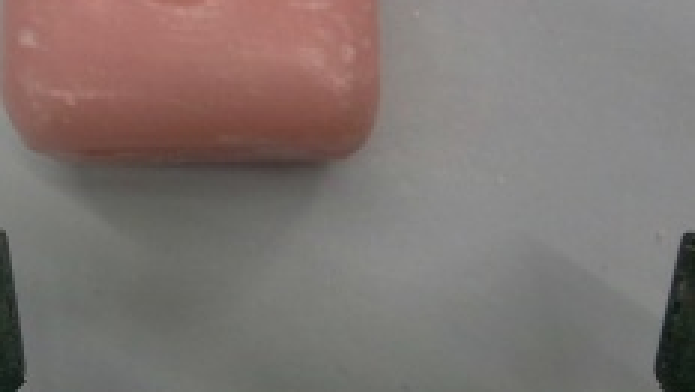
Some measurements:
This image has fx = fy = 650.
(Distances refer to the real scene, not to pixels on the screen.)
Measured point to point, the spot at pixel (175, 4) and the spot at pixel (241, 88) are 13 millimetres apart.
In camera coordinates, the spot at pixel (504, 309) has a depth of 111 millimetres.
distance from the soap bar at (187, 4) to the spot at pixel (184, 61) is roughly 7 millimetres
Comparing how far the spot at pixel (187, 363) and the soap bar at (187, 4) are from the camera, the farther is the spot at pixel (187, 363).
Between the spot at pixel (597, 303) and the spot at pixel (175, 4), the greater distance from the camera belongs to the spot at pixel (597, 303).
